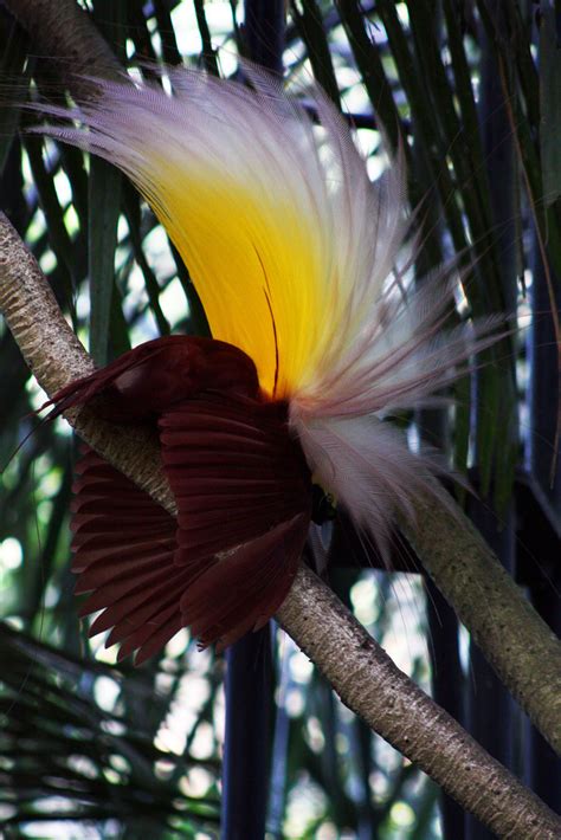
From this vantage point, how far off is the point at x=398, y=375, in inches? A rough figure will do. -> 52
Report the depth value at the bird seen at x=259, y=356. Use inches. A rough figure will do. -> 52
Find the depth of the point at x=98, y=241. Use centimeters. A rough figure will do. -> 148
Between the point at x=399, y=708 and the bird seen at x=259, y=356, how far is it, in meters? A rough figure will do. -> 0.30
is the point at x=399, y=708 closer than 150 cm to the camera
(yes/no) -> Yes.
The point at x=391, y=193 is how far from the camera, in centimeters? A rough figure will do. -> 137
